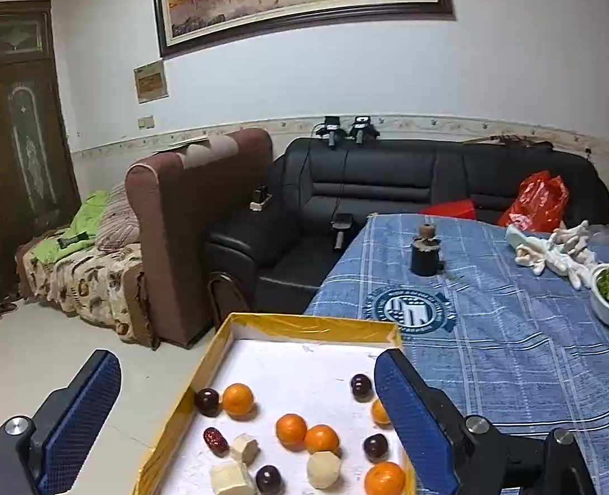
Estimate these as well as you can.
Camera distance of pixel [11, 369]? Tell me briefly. Close to 1.29 m.
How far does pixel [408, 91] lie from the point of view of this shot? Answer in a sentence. I'd say 1.68 m.
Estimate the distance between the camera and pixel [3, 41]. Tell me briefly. Depth: 1.67 m.
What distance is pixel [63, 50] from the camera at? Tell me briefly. 2.25 m, roughly.
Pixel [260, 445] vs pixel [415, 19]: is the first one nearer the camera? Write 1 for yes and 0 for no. 1
